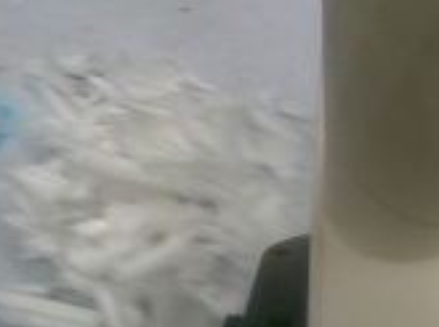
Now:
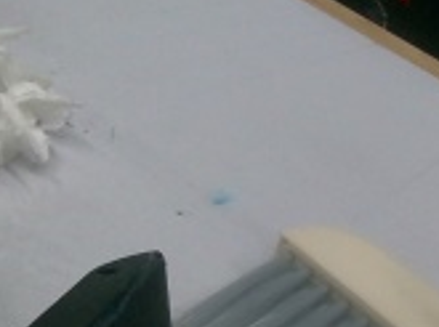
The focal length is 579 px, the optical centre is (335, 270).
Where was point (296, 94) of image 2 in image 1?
out of view
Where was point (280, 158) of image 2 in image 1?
out of view
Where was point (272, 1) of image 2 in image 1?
out of view
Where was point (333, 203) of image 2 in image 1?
out of view
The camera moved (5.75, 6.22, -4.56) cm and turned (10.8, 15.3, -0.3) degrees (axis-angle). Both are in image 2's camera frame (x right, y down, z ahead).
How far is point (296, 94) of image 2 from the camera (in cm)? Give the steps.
Match in image 1: out of view, so can't triangulate
Depth: about 35.7 cm
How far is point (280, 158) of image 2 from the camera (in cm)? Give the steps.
Match in image 1: out of view, so can't triangulate
Depth: about 29.9 cm
